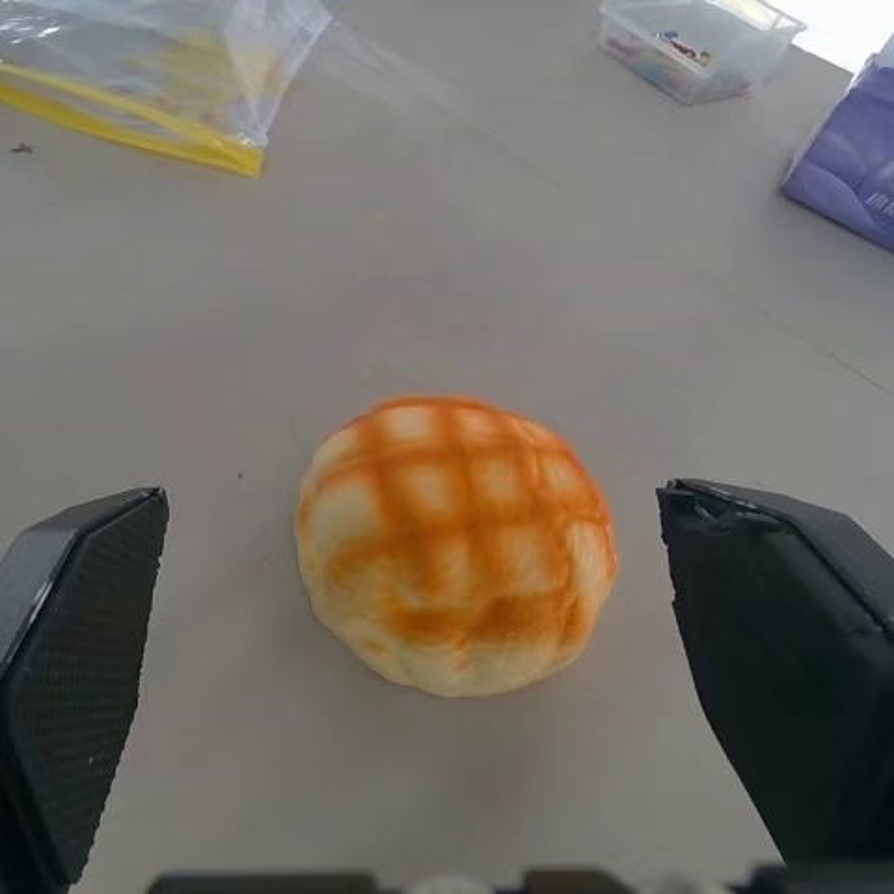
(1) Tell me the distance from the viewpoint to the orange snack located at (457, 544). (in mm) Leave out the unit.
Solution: 171
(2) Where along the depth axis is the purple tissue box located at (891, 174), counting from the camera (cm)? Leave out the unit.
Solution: 38.4
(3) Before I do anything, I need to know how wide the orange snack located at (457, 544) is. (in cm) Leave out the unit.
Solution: 8.3
